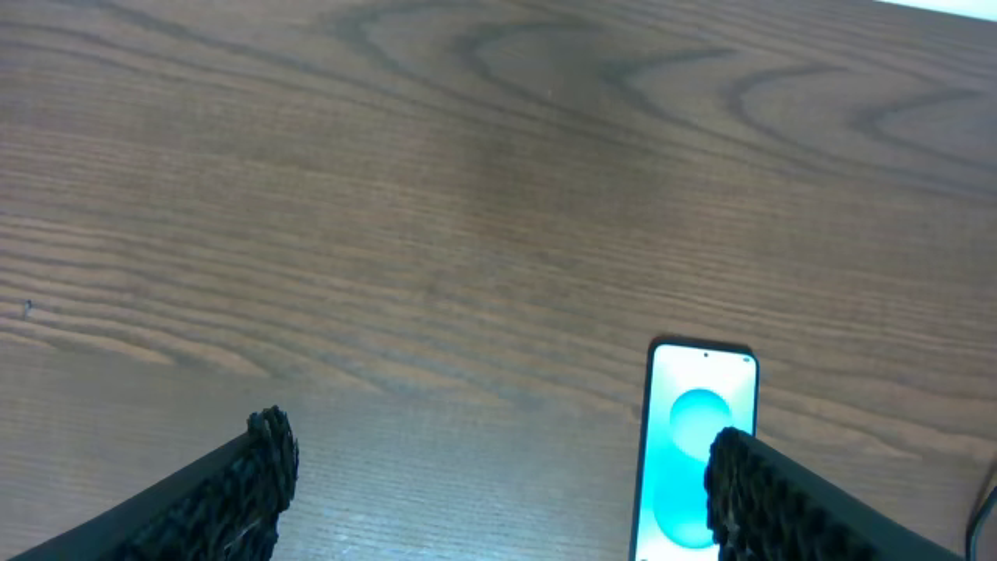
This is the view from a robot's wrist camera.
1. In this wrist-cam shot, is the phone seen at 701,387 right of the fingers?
Yes
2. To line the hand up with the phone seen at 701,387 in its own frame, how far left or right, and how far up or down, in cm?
13.6 centimeters right, 14.3 centimeters down.
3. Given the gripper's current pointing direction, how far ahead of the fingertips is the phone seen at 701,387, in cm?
20.6 centimeters forward.
